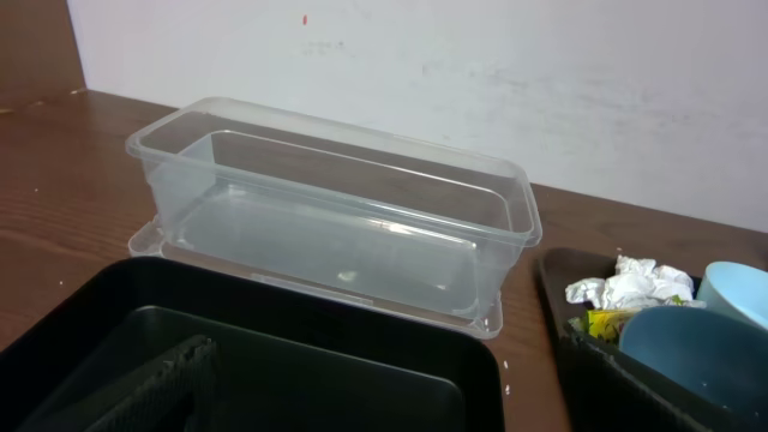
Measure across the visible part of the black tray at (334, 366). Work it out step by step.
Real span ~ 26.8 cm
Opposite edges: (13, 344), (481, 344)
Apparent span = 481 - 13 = 468 px
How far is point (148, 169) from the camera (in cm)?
30.7
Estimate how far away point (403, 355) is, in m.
0.279
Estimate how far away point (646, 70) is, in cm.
51.7
